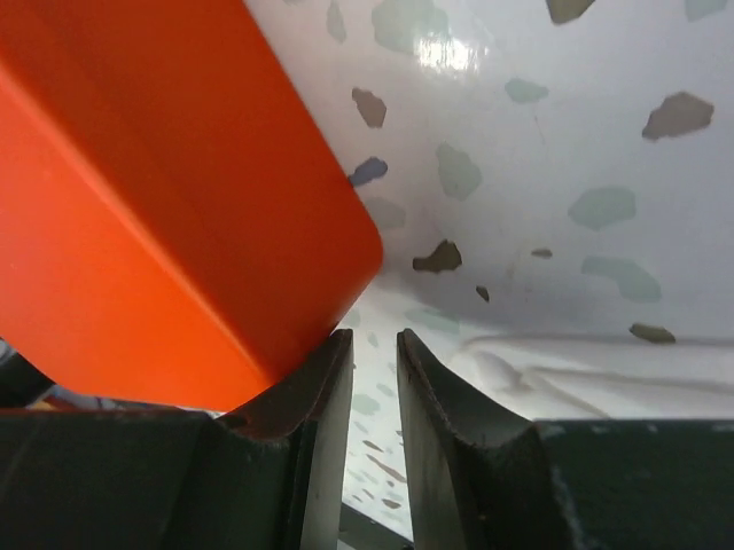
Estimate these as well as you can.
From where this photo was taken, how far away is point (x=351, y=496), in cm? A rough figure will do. About 36 cm from the camera.
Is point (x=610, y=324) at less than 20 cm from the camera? yep
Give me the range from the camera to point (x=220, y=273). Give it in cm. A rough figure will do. Approximately 10 cm.
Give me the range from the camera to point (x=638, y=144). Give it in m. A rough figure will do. I'd say 0.09 m.
